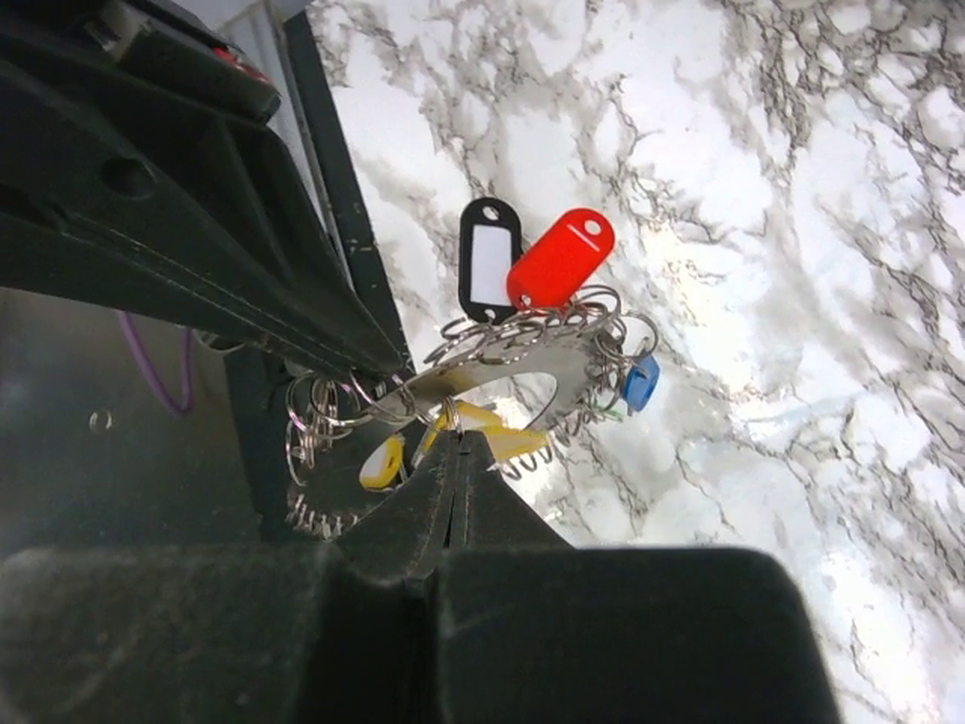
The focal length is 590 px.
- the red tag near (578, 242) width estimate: 2.0 cm
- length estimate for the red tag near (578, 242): 4.4 cm
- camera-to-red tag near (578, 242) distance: 20.0 cm
